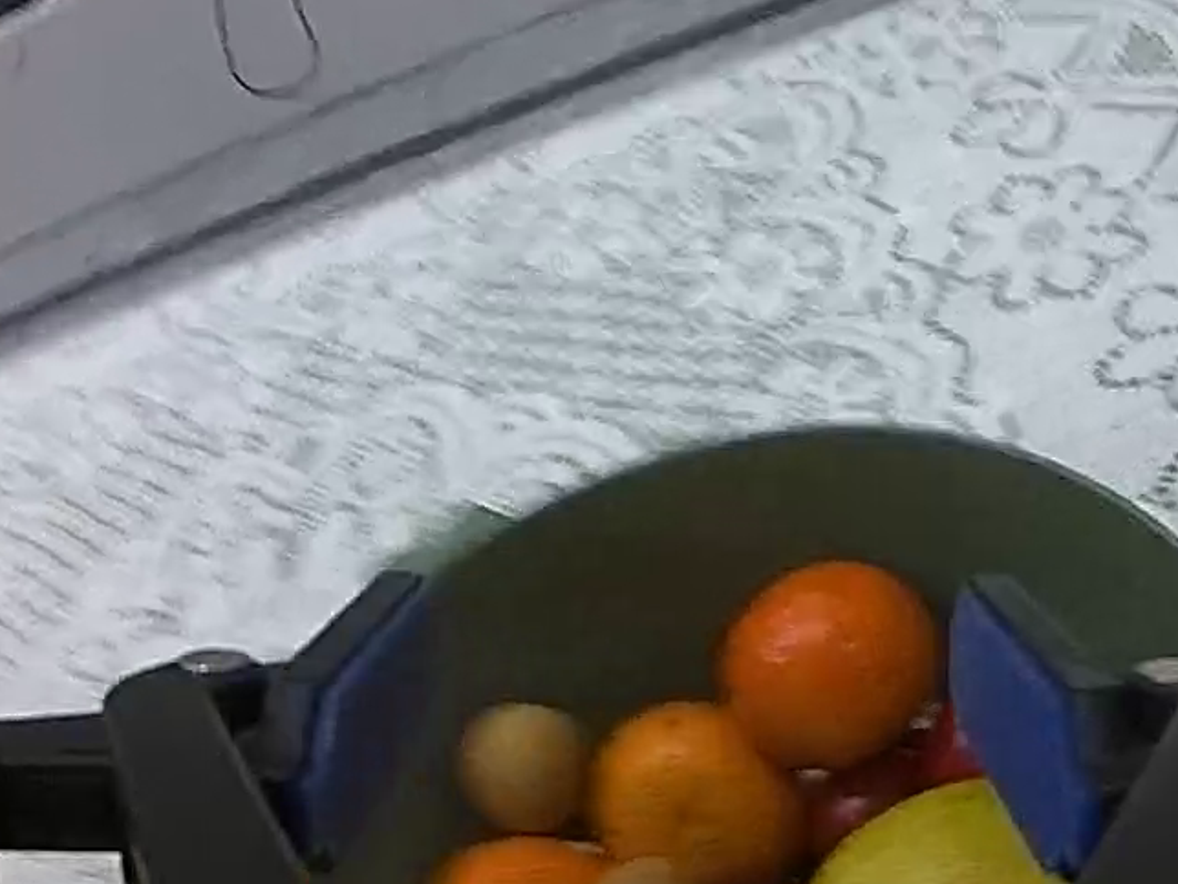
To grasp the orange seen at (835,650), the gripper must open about 4cm.
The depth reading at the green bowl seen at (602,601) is 29cm.
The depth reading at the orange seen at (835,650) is 26cm.
